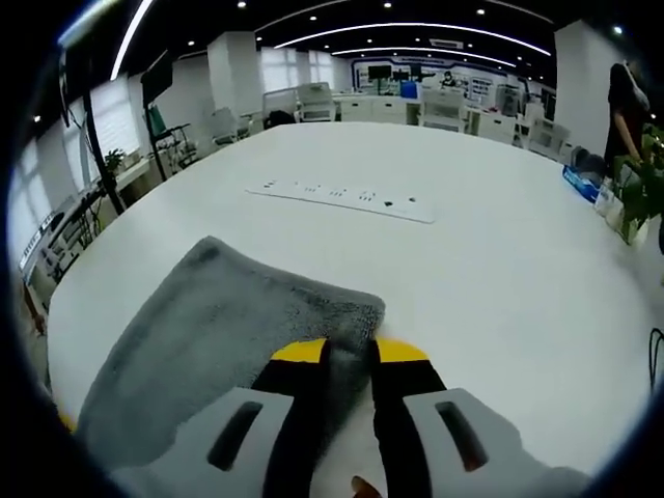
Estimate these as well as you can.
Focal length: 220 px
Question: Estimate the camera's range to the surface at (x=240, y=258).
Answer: about 19.2 centimeters

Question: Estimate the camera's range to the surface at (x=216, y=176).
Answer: about 43.8 centimeters

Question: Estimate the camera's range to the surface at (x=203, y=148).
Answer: about 249.5 centimeters

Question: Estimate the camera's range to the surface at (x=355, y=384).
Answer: about 10.6 centimeters

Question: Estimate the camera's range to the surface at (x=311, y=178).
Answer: about 35.4 centimeters

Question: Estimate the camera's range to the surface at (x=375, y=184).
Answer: about 32.2 centimeters

